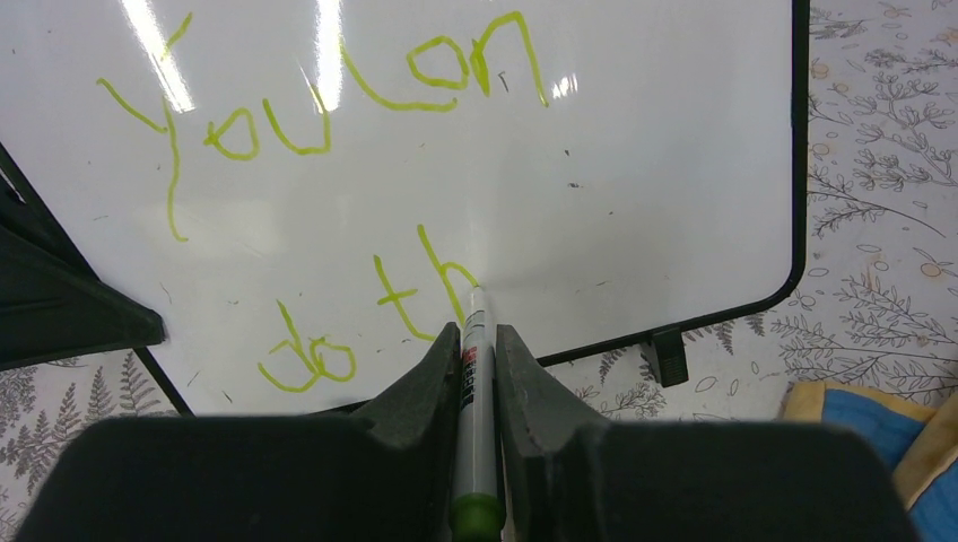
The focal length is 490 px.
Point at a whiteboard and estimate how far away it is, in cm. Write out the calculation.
Pixel: (560, 185)
Edges: (49, 206), (791, 206)
Size in pixels = 791 − 49 = 742 px
Physical size ≈ 29.9 cm
Distance = focal length × physical size / size in pixels = 490 × 29.9 / 742 = 19.7 cm
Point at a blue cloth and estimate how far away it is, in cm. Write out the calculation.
Pixel: (886, 428)
Edges: (827, 390), (909, 447)
Size in pixels = √((909 − 827)² + (447 − 390)²) = 100 px
Physical size ≈ 4.2 cm
Distance = focal length × physical size / size in pixels = 490 × 4.2 / 100 = 20.6 cm
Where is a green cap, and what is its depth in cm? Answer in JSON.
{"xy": [477, 510], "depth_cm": 7.6}
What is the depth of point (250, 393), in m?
0.23
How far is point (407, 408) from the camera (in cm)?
8.4
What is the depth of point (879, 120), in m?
0.30
